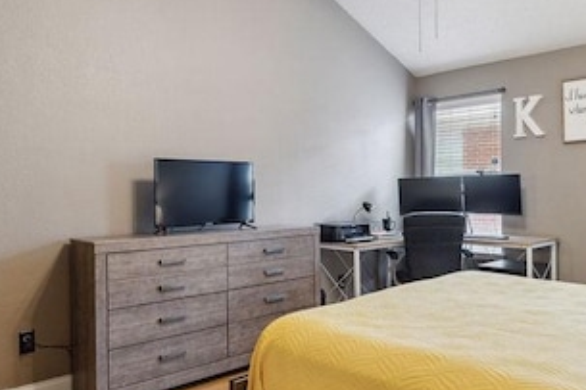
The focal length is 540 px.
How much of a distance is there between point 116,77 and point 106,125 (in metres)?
0.30

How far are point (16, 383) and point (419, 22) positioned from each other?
12.5ft

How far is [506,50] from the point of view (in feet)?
14.7

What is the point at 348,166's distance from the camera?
4692 mm

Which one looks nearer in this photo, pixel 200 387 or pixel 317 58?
pixel 200 387

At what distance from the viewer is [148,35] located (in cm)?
351

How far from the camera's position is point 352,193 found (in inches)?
186

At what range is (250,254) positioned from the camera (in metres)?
3.44

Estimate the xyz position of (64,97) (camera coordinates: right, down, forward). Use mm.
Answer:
(-1234, -542, 3202)

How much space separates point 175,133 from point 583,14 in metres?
3.08

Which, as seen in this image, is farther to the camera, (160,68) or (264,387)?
(160,68)

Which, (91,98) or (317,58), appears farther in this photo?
(317,58)

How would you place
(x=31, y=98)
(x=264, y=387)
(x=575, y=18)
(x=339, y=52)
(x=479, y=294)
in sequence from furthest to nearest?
(x=339, y=52)
(x=575, y=18)
(x=31, y=98)
(x=479, y=294)
(x=264, y=387)

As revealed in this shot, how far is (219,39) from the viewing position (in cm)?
385

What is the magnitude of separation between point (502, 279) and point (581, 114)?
2250 mm

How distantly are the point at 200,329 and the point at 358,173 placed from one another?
2142mm

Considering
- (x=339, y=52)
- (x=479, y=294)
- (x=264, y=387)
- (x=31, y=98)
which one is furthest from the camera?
(x=339, y=52)

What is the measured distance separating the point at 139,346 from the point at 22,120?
1.34 metres

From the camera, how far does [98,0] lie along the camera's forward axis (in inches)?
131

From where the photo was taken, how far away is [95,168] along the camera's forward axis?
3.31 metres

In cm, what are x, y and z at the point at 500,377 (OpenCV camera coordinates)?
(51, 45, 125)

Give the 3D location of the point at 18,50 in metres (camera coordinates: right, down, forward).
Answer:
(-1.40, -0.75, 3.06)

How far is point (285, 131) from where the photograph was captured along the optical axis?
13.9ft
